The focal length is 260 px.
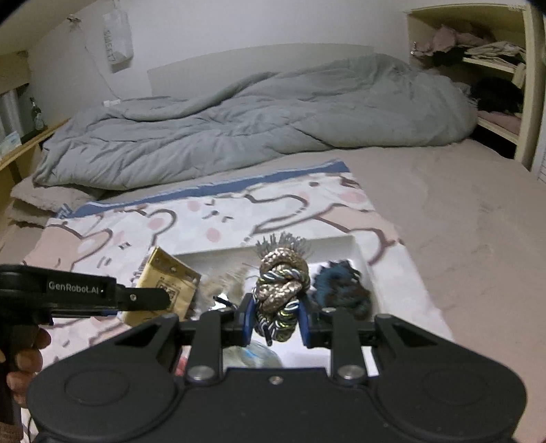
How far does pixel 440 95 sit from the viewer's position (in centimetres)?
75.4

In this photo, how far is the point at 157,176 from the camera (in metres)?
0.774

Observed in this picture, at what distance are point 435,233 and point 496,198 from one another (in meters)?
0.281

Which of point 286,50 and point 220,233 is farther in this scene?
point 286,50

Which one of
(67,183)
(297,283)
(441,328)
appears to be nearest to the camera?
(297,283)

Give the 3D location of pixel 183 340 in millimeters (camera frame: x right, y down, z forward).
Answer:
(-33, 43, 83)

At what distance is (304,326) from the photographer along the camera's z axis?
0.099 metres

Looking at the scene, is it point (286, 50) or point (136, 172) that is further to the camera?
point (286, 50)

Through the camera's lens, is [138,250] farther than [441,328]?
Yes

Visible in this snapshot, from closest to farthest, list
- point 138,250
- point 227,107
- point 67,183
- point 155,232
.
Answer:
point 138,250
point 155,232
point 67,183
point 227,107

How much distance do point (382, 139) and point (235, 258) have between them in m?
0.664

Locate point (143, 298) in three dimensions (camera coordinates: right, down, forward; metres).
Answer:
(-0.087, 0.050, 0.150)

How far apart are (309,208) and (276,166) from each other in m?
0.266

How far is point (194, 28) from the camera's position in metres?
0.941

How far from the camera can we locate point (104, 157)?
740 mm

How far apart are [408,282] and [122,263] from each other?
0.529 metres

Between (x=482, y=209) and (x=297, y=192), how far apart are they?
460mm

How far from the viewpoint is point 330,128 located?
30.75 inches

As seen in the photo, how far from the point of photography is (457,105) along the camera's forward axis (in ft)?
2.385

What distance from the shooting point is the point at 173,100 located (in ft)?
3.536

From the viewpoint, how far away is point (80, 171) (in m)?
0.695

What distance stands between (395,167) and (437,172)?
13.4 cm

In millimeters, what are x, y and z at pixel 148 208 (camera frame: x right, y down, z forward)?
(-328, -39, 622)
